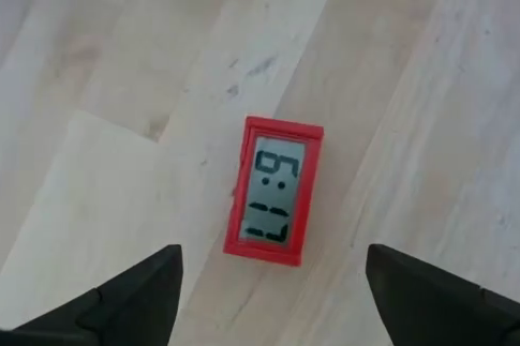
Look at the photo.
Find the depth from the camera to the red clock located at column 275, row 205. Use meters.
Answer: 0.15
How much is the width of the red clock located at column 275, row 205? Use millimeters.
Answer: 31
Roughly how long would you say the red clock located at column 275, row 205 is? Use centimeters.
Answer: 6
